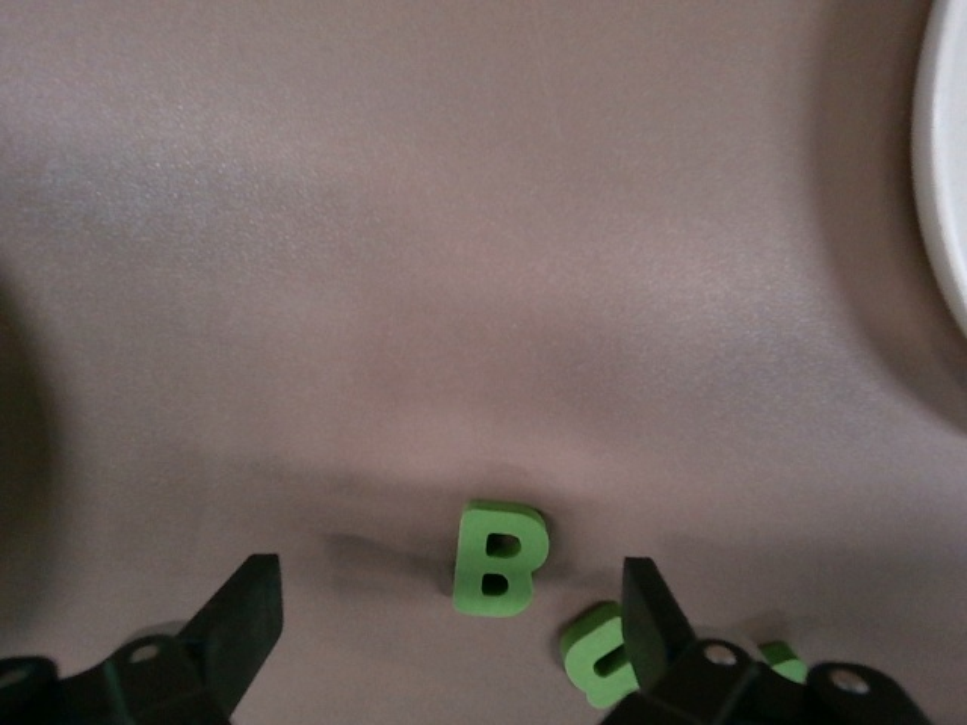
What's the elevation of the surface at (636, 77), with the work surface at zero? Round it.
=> 0 centimetres
